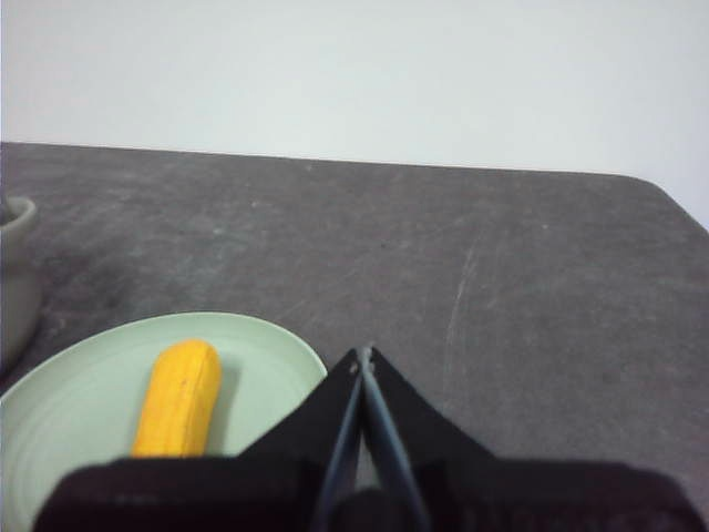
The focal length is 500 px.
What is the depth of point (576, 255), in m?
0.530
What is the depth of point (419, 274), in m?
0.491
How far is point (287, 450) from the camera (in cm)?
8.0
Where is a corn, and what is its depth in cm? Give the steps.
Pixel: (178, 397)
Opposite edges: (145, 393), (213, 409)
Apparent size = √((213 − 145)² + (409 − 393)²) = 70 px
Physical size ≈ 4.1 cm
Depth = focal length × physical size / apparent size = 500 × 4.1 / 70 = 29.3 cm
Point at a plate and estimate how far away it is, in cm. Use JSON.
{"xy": [78, 388], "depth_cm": 33.4}
